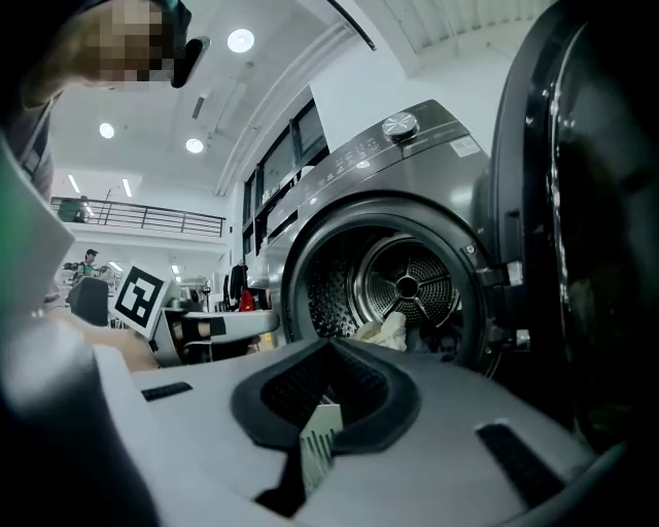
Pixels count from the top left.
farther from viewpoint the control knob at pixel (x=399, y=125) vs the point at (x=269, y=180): the point at (x=269, y=180)
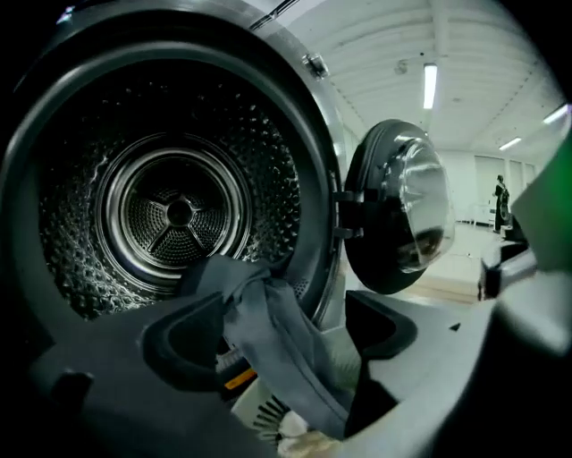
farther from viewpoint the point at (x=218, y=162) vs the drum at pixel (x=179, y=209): the point at (x=218, y=162)
